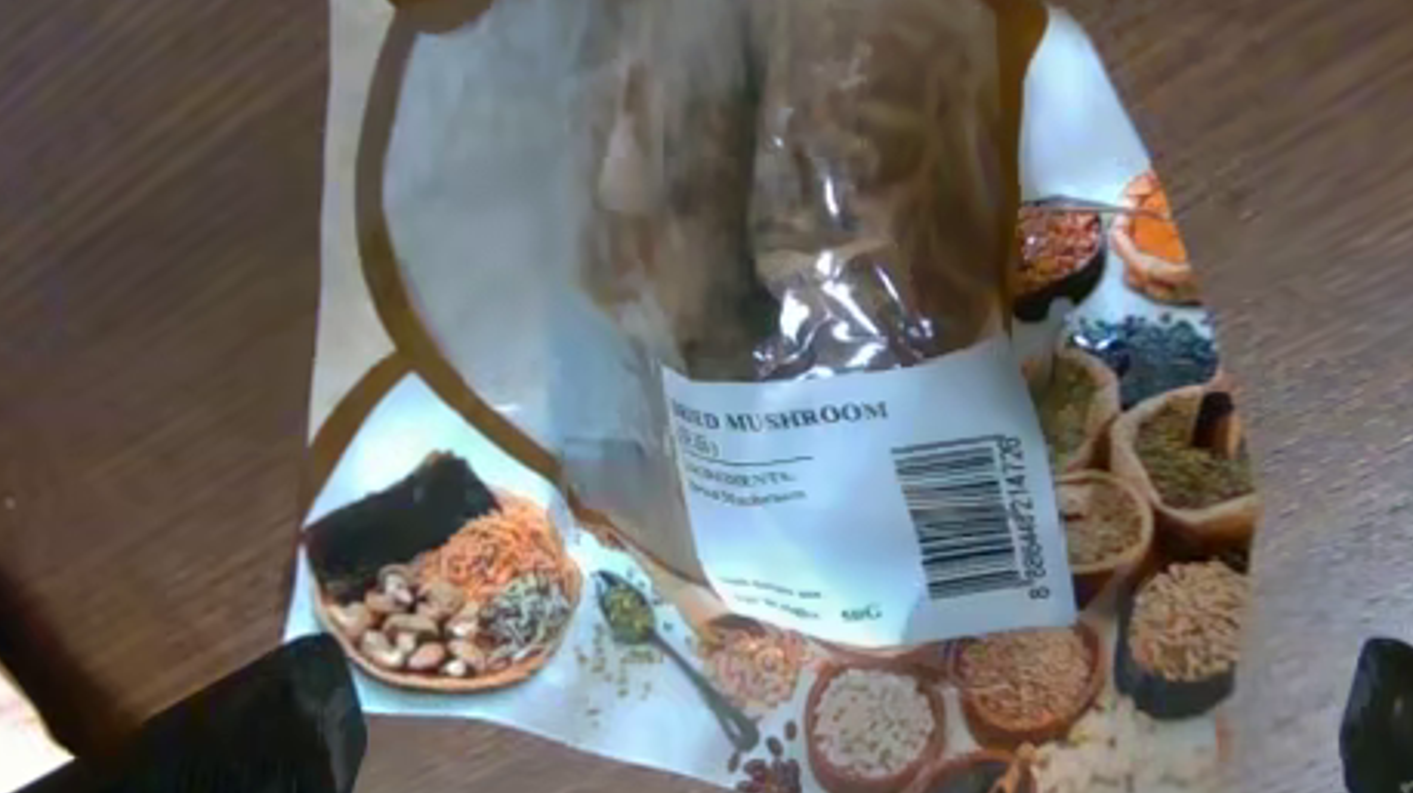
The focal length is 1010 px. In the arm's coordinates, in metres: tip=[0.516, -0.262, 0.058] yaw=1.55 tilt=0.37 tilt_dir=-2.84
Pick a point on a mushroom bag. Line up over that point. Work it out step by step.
Mushroom bag: pixel (800, 387)
Going straight down, the gripper lands at: (883, 587)
Error right in the image ≈ -0.009 m
Error up in the image ≈ 0.026 m
Image right, in the arm's axes = (cos(yaw), sin(yaw)) = (cos(1.55), sin(1.55)) = (0.021, 1.000)
Image up, in the arm's axes = (-sin(yaw), cos(yaw)) = (-1.000, 0.021)
Move = error right × image right + error up × image up = -0.009 × (0.021, 1.000) + 0.026 × (-1.000, 0.021) = (-0.026, -0.008) m
Target = tip + move = (0.516, -0.262) + (-0.026, -0.008) = (0.490, -0.270) m
Distance to move = √((-0.026)² + (-0.008)²) = 0.027 m
Lined up before moving (within 0.02 m)? 0.027 ≥ 0.02, so no
